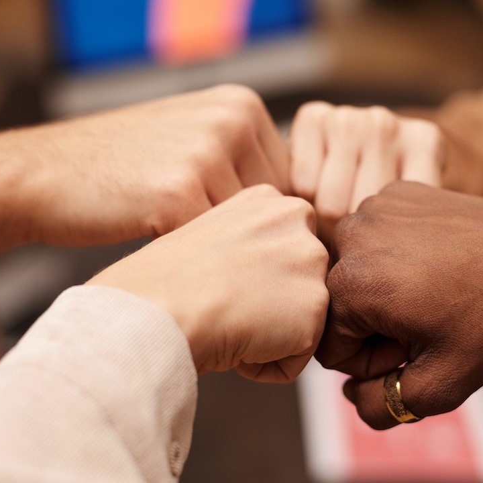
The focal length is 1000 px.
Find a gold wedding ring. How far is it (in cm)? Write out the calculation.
Pixel: (397, 399)
Edges: (388, 373), (404, 422)
Size in the image = sqrt((404 - 388)**2 + (422 - 373)**2) = 52 px
Actual size ~ 2.3 cm
Distance from the camera = focal length * actual size / size in the image = 1000 * 2.3 / 52 = 44.2 cm
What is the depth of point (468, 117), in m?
0.653
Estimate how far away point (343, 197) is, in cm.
51.2
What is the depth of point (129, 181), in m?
0.486
